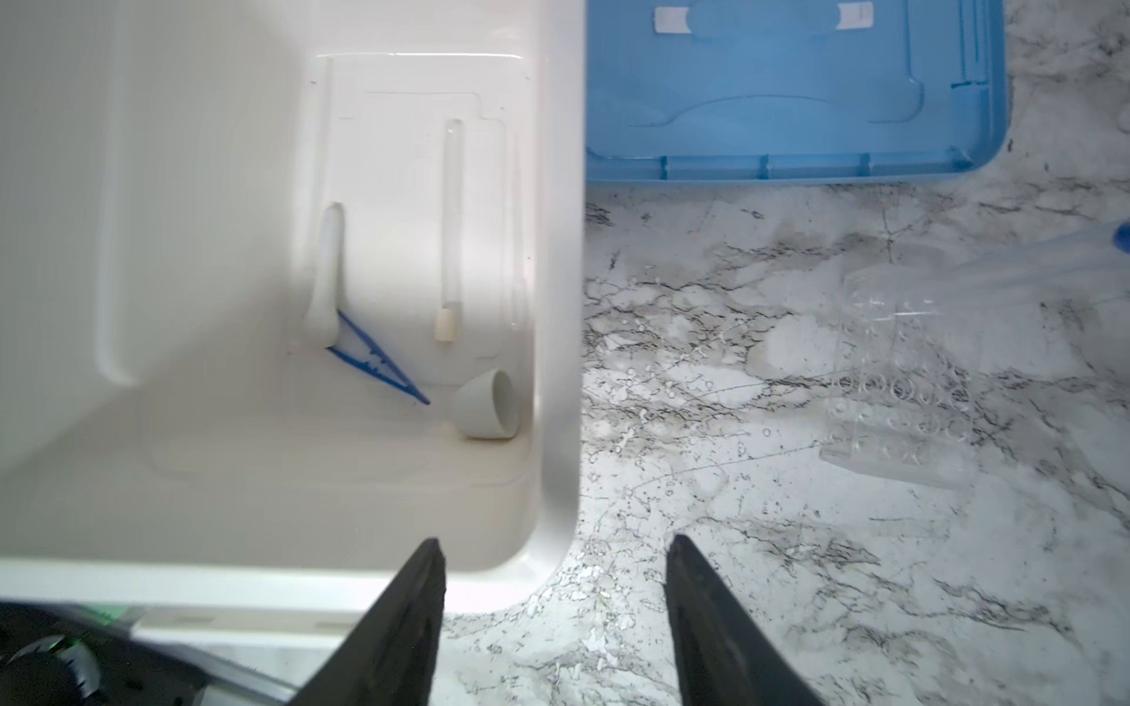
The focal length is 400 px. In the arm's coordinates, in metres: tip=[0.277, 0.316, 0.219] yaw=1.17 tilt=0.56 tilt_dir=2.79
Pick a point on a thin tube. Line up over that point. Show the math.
Thin tube: pixel (452, 225)
Spot straight below the gripper: (547, 516)
Gap right in the picture ~ -0.077 m
Gap up in the picture ~ 0.152 m
Picture right, in the arm's axes = (cos(yaw), sin(yaw)) = (cos(1.17), sin(1.17)) = (0.390, 0.921)
Picture up, in the arm's axes = (-sin(yaw), cos(yaw)) = (-0.921, 0.390)
Move = gap right * picture right + gap up * picture up = -0.077 * (0.390, 0.921) + 0.152 * (-0.921, 0.390) = (-0.170, -0.012) m
Target = tip + move = (0.277, 0.316) + (-0.170, -0.012) = (0.107, 0.304) m
Length of the move = sqrt((-0.170)**2 + (-0.012)**2) = 0.170 m
Lined up before the move (within 0.02 m)? 0.170 >= 0.02, so no
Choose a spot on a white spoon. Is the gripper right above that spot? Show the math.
White spoon: pixel (327, 275)
Spot straight below the gripper: (547, 516)
Gap right in the picture ~ -0.174 m
Gap up in the picture ~ 0.116 m
Picture right, in the arm's axes = (cos(yaw), sin(yaw)) = (cos(1.17), sin(1.17)) = (0.390, 0.921)
Picture up, in the arm's axes = (-sin(yaw), cos(yaw)) = (-0.921, 0.390)
Move = gap right * picture right + gap up * picture up = -0.174 * (0.390, 0.921) + 0.116 * (-0.921, 0.390) = (-0.175, -0.115) m
Target = tip + move = (0.277, 0.316) + (-0.175, -0.115) = (0.102, 0.201) m
Length of the move = sqrt((-0.175)**2 + (-0.115)**2) = 0.209 m
Lined up (within 0.02 m)? 0.209 >= 0.02, so no
